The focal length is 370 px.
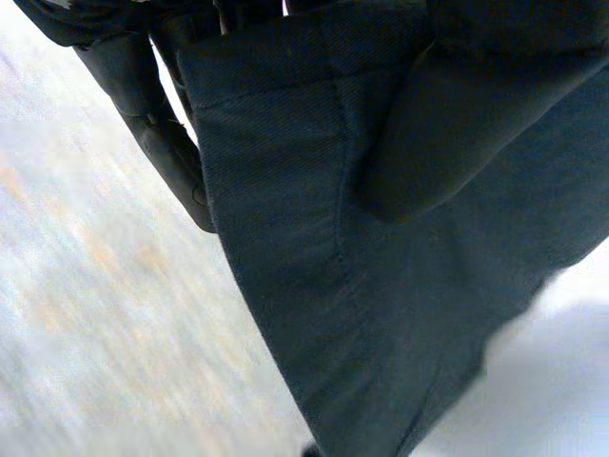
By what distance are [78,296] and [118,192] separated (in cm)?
14.2

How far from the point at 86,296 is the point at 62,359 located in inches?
3.06

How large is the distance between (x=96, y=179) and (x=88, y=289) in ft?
0.478

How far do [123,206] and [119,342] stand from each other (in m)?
0.176

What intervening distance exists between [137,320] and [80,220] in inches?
5.90

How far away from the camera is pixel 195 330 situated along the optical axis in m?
0.488

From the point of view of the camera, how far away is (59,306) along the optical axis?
0.458 m

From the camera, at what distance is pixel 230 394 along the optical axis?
484 mm

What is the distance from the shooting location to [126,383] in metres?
0.460

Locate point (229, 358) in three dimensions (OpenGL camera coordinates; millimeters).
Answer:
(-100, -167, -492)

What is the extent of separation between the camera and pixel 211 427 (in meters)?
0.471

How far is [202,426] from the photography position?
469 millimetres

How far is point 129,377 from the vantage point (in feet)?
1.517

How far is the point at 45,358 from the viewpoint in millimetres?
445

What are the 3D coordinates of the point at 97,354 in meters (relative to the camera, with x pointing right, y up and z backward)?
(-0.257, -0.152, -0.459)

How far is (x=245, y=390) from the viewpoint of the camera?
488mm

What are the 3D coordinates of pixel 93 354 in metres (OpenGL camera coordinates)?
(-0.261, -0.152, -0.457)

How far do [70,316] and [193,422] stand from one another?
0.202 metres
